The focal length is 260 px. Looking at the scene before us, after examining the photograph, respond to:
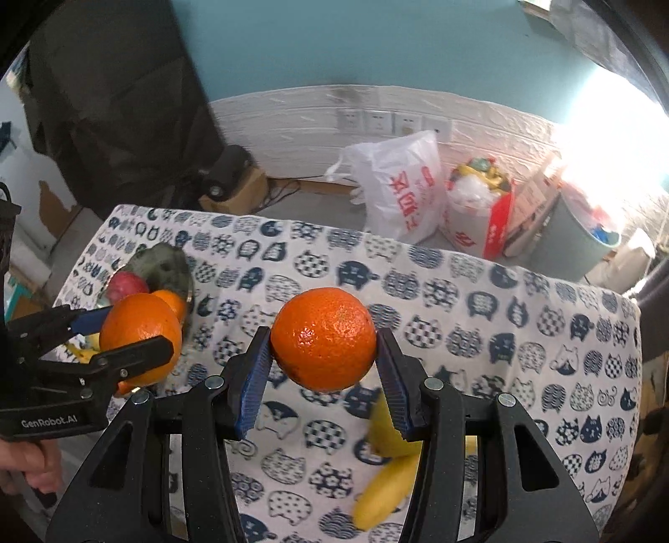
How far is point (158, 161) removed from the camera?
67.5 centimetres

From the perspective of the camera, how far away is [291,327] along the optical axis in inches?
4.18

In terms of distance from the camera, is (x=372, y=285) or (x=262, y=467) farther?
(x=372, y=285)

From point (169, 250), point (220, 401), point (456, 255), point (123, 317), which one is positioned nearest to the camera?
point (220, 401)

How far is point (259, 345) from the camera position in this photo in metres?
0.10

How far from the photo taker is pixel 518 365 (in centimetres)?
21.1

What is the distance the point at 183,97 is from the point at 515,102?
3.385ft

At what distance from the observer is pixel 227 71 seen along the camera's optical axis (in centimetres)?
64.1

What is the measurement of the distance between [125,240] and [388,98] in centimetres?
75.9

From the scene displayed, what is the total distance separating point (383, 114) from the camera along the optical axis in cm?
63.4

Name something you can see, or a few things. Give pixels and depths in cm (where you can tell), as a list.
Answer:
- table [459,301]: 25.8 cm
- banana [384,488]
- red box [480,217]: 50.2 cm
- grey bin [576,238]
- bowl [163,267]: 38.3 cm

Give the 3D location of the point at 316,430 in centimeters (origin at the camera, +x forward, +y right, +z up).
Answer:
(21.6, -0.7, -15.5)

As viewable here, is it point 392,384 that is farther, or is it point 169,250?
point 169,250

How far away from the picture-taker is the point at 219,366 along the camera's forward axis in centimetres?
24.5

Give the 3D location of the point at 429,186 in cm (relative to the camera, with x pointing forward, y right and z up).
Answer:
(64.3, 29.1, 23.1)

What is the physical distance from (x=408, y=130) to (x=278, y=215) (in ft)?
1.81

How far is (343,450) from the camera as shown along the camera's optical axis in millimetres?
203

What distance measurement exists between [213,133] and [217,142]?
4.5cm
